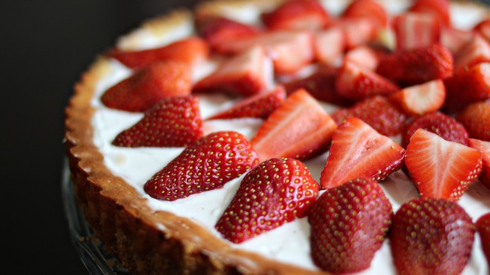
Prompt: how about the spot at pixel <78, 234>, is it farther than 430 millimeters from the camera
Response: No

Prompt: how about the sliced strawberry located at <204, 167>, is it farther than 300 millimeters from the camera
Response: No

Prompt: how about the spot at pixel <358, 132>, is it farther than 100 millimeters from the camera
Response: Yes

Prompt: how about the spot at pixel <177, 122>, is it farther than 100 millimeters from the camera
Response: Yes

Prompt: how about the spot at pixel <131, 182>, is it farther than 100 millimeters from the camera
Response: Yes

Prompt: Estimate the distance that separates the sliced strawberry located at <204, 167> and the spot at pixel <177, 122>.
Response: Approx. 0.025 meters

